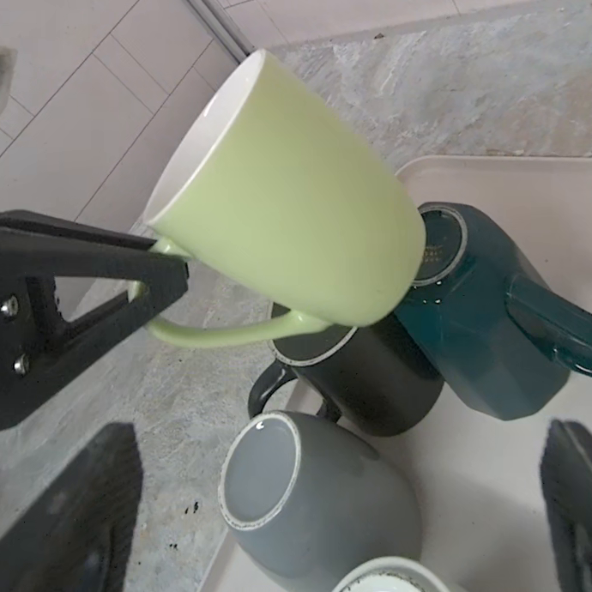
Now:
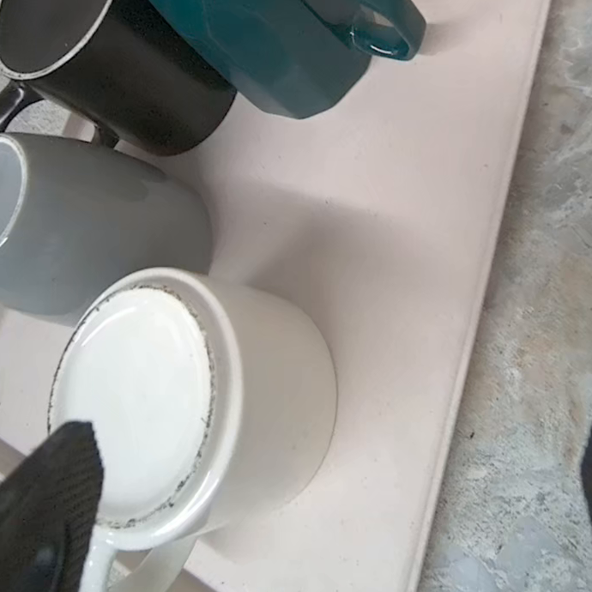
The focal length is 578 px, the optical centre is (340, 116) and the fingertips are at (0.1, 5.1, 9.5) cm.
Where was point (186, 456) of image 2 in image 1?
out of view
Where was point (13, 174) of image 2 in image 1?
[288, 450]
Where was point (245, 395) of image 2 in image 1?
out of view
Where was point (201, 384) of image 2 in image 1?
out of view
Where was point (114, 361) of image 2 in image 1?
out of view
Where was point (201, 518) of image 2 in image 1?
out of view
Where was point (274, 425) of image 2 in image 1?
out of view
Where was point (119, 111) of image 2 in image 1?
[346, 392]
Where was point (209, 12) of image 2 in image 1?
[444, 330]
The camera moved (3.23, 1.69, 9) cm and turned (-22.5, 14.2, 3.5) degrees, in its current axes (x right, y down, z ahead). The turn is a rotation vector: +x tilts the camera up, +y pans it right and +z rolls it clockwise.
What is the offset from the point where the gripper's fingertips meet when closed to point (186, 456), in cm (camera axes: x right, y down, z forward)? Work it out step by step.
Same point in image 1: out of view, so can't triangulate
Depth ≈ 18.1 cm
Right of the camera ≈ -4.8 cm
Down from the camera ≈ 9.9 cm
From the fingertips = (right, down, depth) - fingertips = (-4.8, 9.9, 18.1) - (0.1, 5.1, 9.5) = (-4.9, 4.8, 8.6) cm
If I closed now, would that point be between the fingertips? no
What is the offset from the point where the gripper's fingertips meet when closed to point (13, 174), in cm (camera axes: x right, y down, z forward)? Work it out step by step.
Same point in image 1: (288, 450)
Lens distortion: small
Corrected for the turn = (288, 450) rotated by (22.5, -14.2, -3.5) degrees = (165, 206)
Parallax in x = 165 - 13 = 152 px
Pixels from centre = 165 - 340 = -175 px
Depth = (focal length × move right - pixels from centre × move ahead) / parallax = (578 × 3.23 - (-175) × 9) / 152 = (1866.94 - (-1575)) / 152 = 3441.94 / 152 = 22.6 cm
Right of the camera ≈ -12.7 cm
Down from the camera ≈ 2.1 cm
From the fingertips = (right, down, depth) - fingertips = (-12.7, 2.1, 22.6) - (0.1, 5.1, 9.5) = (-12.8, -3.0, 13.1) cm
If I closed now, would that point be between the fingertips? no
